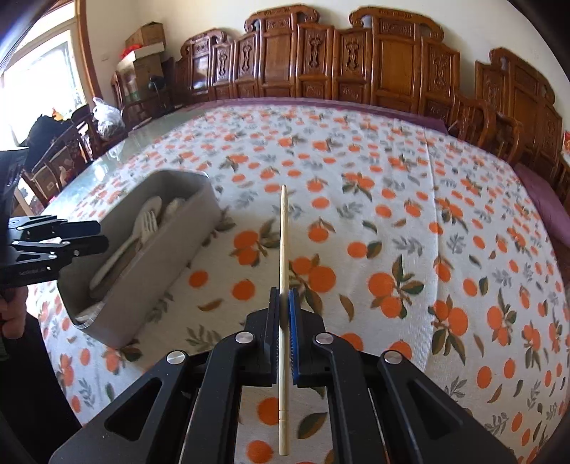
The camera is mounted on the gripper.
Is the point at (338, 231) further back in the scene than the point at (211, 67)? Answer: no
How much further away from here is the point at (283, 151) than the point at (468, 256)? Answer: 0.18 m
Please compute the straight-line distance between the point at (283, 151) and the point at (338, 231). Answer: 0.21 m
